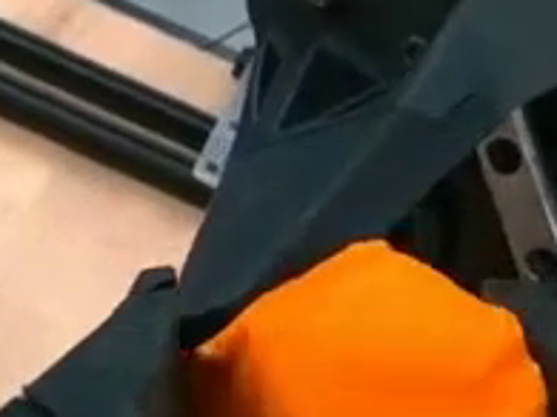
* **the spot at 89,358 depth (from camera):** 3.3 in.
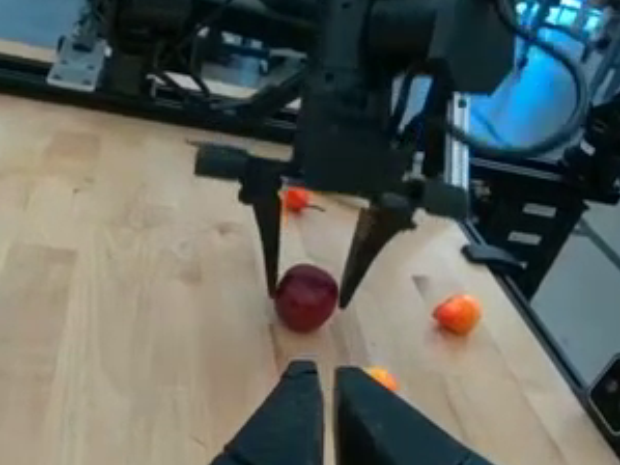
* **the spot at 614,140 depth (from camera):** 33.9 in.
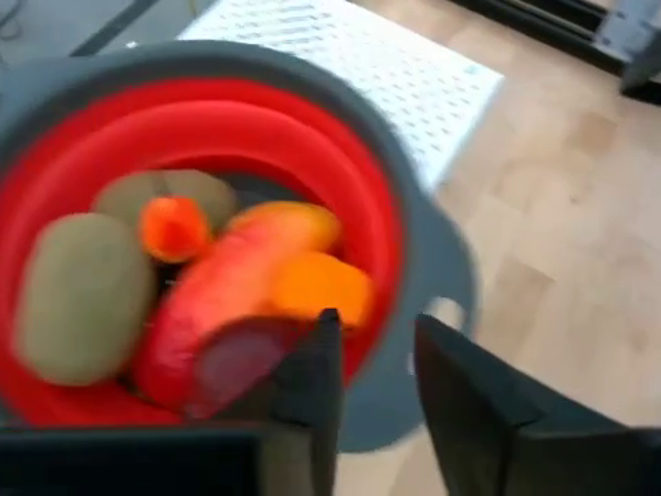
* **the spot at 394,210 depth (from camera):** 7.8 in.
